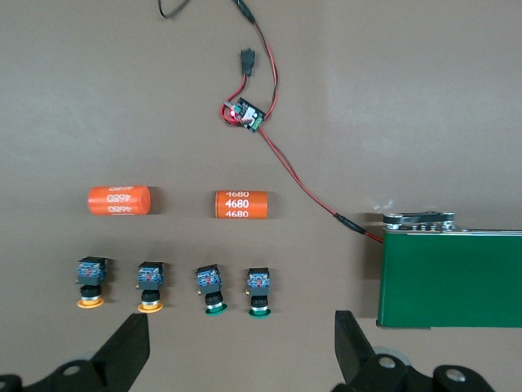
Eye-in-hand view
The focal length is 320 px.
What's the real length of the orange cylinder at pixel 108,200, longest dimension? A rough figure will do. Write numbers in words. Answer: Nine centimetres
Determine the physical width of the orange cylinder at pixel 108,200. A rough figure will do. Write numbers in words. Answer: Four centimetres
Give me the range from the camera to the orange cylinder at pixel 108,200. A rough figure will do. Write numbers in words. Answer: Forty-eight centimetres
